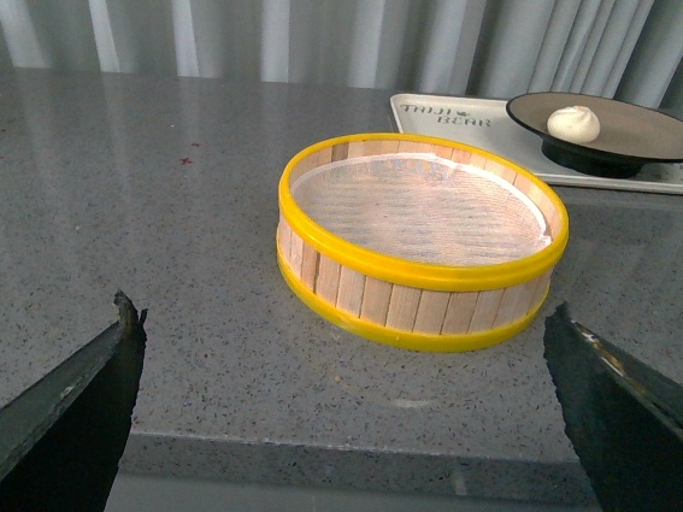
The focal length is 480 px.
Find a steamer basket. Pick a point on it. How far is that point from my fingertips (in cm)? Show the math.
Where the fingertips would meet: pixel (339, 331), depth ~ 10.2 cm
Steamer basket: pixel (392, 300), depth ~ 30.0 cm
Forward = object depth - fingertip depth = 30.0 - 10.2 = 19.8 cm
Right of the fingertips ~ 5.0 cm
Down from the fingertips ~ 2.2 cm
Distance = sqrt(forward**2 + right**2 + down**2) = sqrt(19.8**2 + 5.0**2 + 2.2**2) = 20.5 cm
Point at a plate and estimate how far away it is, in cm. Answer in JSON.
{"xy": [639, 135], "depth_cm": 57.7}
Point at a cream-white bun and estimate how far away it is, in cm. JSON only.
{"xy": [571, 123], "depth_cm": 54.4}
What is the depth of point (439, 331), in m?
0.31
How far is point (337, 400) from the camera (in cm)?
28.0
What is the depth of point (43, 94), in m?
0.73
